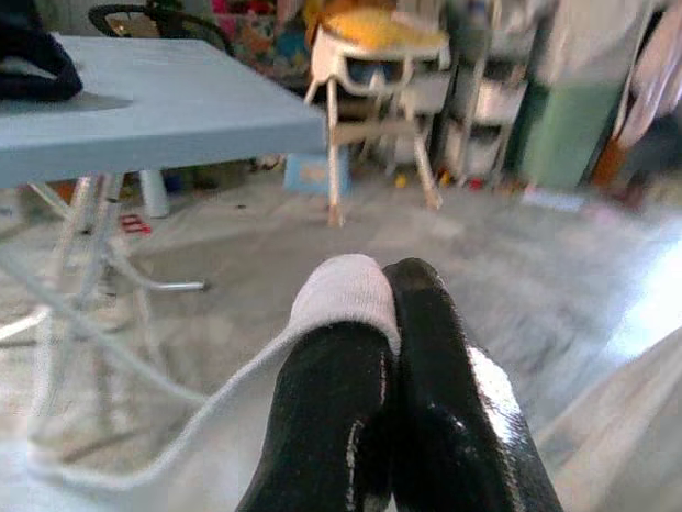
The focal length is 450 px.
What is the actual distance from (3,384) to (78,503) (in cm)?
38.1

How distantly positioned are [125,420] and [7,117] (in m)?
0.690

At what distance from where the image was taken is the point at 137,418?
3.226ft

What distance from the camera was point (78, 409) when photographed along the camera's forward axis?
0.992 metres

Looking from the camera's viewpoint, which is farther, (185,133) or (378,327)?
(185,133)

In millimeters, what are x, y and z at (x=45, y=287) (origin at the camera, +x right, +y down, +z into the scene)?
(-512, 54, 768)

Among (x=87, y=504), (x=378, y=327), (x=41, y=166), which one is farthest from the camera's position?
(x=87, y=504)

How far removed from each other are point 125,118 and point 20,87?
13.6 centimetres

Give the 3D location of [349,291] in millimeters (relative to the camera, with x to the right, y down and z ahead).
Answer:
(1, 6, 72)

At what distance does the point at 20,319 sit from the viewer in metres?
1.189

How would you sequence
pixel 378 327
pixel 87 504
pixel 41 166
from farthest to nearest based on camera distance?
pixel 87 504
pixel 41 166
pixel 378 327

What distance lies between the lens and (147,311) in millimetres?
1093

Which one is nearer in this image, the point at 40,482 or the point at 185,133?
the point at 185,133

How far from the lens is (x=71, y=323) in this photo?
0.788m

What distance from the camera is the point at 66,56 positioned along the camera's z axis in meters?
0.578

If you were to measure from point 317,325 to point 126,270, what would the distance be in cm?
112.7

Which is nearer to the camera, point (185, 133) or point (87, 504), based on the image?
point (185, 133)

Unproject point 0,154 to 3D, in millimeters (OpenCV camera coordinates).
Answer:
(-358, -107, 466)

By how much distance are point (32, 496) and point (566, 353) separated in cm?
129.2

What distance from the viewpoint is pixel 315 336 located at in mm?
65

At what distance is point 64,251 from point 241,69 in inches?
20.83

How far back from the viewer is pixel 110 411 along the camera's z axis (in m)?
0.994

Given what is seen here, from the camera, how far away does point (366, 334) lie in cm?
6.4
